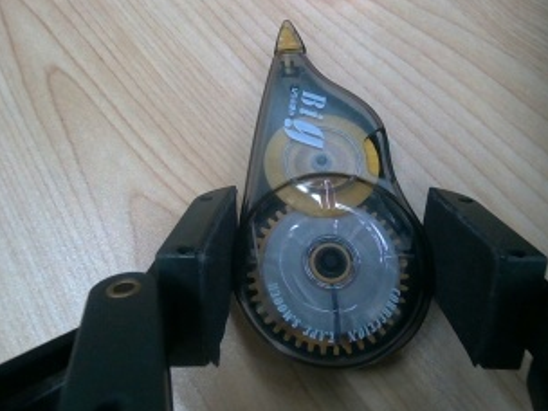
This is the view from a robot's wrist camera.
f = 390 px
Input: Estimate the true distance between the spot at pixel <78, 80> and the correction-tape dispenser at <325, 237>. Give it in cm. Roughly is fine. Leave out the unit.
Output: 10
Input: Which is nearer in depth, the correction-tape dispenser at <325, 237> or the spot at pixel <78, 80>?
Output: correction-tape dispenser at <325, 237>
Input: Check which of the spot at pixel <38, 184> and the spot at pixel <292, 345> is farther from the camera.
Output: spot at pixel <38, 184>
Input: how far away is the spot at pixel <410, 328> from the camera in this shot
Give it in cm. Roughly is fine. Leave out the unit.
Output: 8
